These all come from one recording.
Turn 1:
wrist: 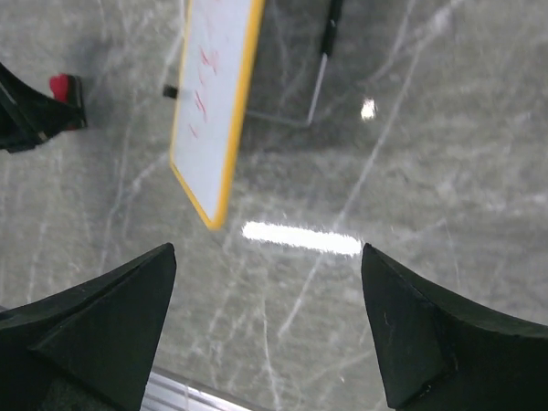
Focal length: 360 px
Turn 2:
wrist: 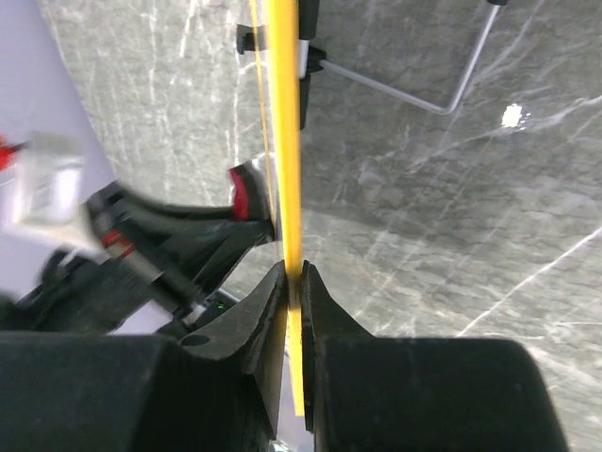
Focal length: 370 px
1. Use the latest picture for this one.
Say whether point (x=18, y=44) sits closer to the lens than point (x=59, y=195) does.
no
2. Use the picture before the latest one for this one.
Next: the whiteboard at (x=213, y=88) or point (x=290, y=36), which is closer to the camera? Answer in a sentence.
Between the whiteboard at (x=213, y=88) and point (x=290, y=36), the one that comes first in depth is the whiteboard at (x=213, y=88).
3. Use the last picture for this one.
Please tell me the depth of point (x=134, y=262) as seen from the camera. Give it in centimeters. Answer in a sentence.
The distance between the camera and point (x=134, y=262) comes out to 24.3 centimeters.
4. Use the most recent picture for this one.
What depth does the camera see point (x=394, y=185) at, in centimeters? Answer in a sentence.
The distance from the camera to point (x=394, y=185) is 28.9 centimeters.
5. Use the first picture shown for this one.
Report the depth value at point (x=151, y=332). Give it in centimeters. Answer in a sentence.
Point (x=151, y=332) lies at roughly 12.2 centimeters from the camera.
